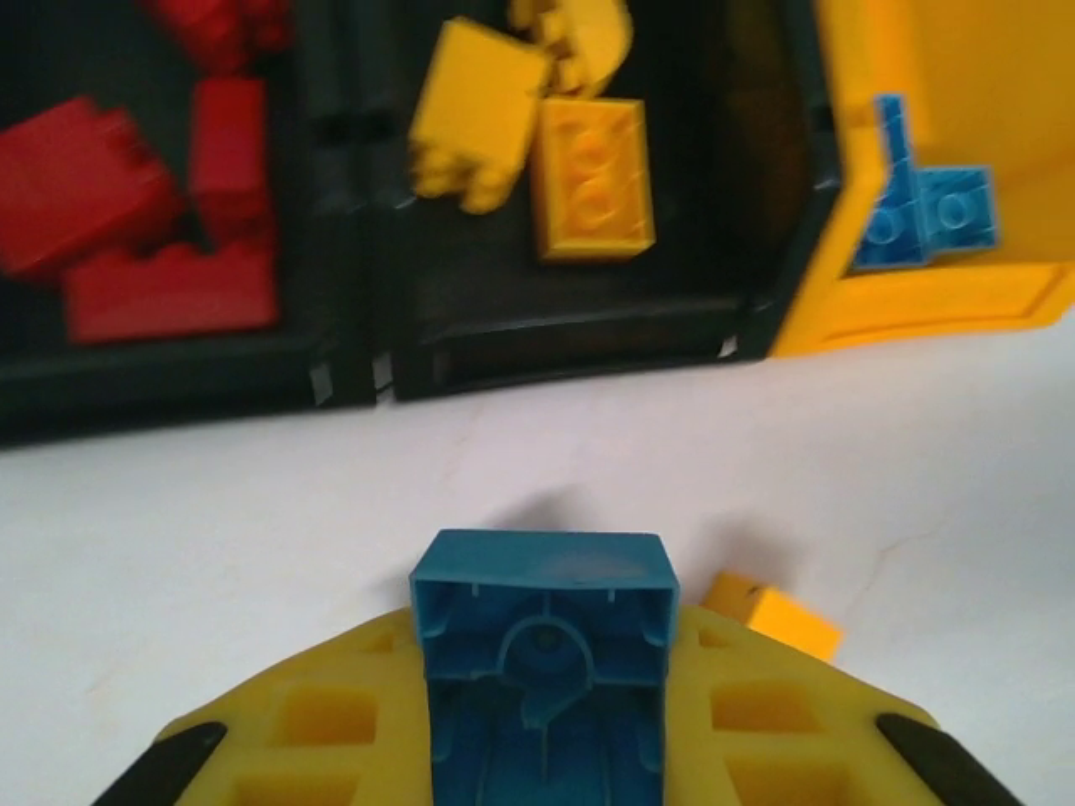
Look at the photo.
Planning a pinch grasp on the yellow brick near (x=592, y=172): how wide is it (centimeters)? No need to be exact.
approx. 4 cm
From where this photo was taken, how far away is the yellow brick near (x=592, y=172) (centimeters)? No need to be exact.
approx. 21 cm
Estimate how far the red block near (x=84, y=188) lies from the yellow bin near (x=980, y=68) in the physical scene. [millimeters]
approx. 302 mm
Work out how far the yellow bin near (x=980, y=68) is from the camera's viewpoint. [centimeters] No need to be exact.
approx. 25 cm
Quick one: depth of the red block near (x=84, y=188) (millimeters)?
approx. 167 mm
